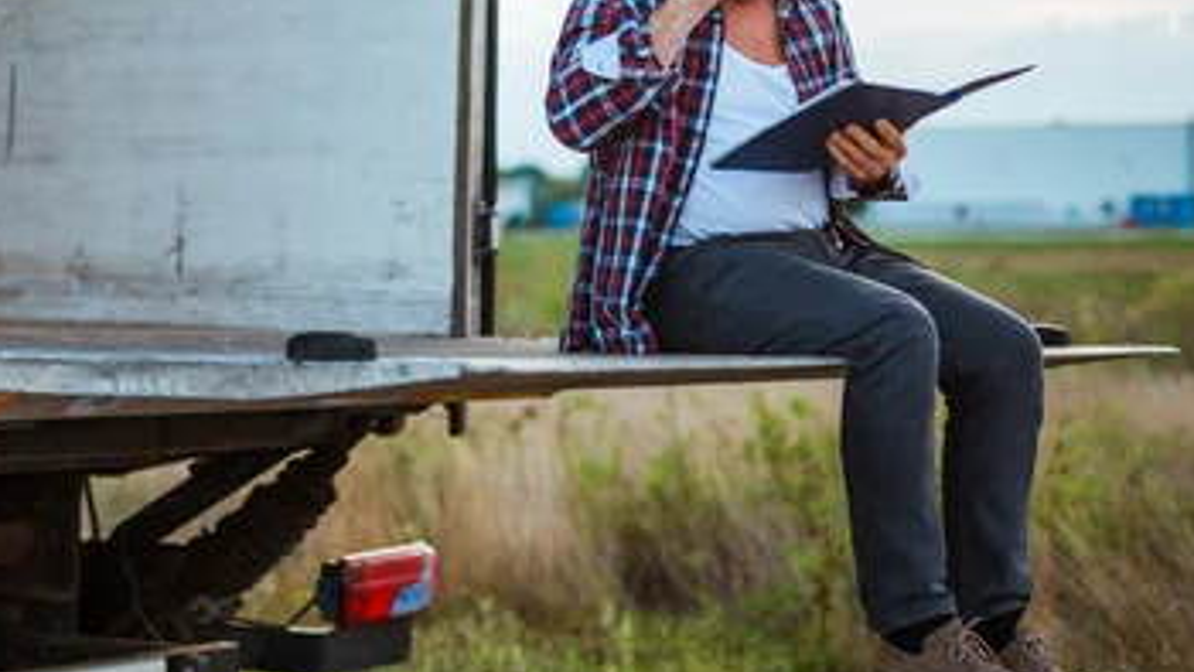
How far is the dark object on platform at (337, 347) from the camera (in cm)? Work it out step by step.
Opposite edges: (284, 347), (377, 345)
Actual span ≈ 14.8 cm
Span in pixels = √((377 − 284)² + (347 − 345)²) = 93 px
Focal length ≈ 2590 px
Distance from the camera = focal length × actual span ÷ span in pixels = 2590 × 14.8 ÷ 93 = 412.2 cm
